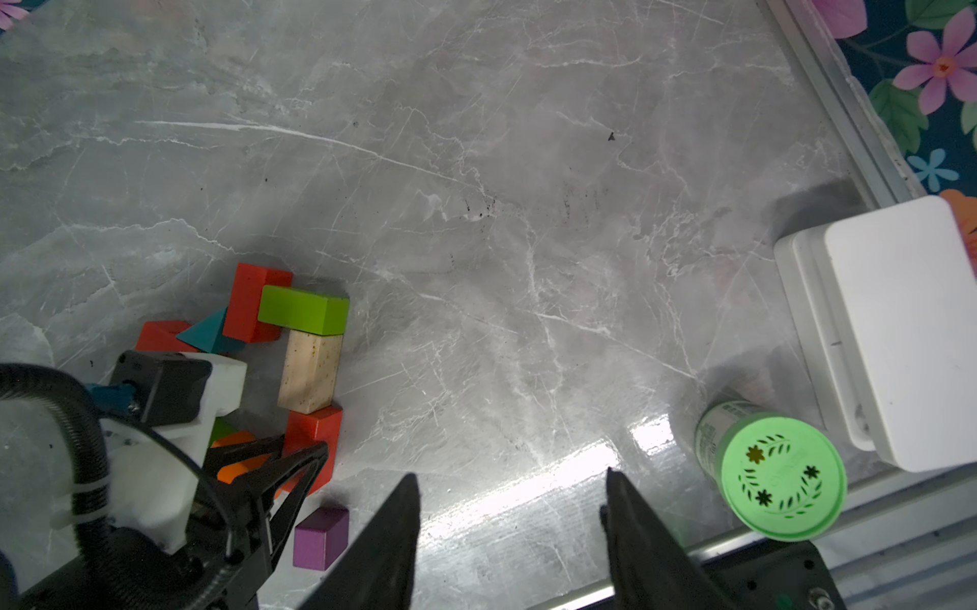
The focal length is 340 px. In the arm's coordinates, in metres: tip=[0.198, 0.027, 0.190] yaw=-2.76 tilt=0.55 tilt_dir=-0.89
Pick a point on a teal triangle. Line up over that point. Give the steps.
Teal triangle: at (209, 330)
Where the gripper would land: (540, 382)
Gap right in the image ≈ -0.281 m
Gap up in the image ≈ 0.036 m
Image right, in the arm's axes = (cos(yaw), sin(yaw)) = (cos(-2.76), sin(-2.76)) = (-0.928, -0.372)
Image up, in the arm's axes = (-sin(yaw), cos(yaw)) = (0.372, -0.928)
Move = gap right × image right + gap up × image up = -0.281 × (-0.928, -0.372) + 0.036 × (0.372, -0.928) = (0.274, 0.071) m
Target = tip + move = (0.198, 0.027) + (0.274, 0.071) = (0.472, 0.098) m
Distance to move = √(0.274² + 0.071²) = 0.283 m
Lined up already (within 0.02 m)? 0.283 ≥ 0.02, so no
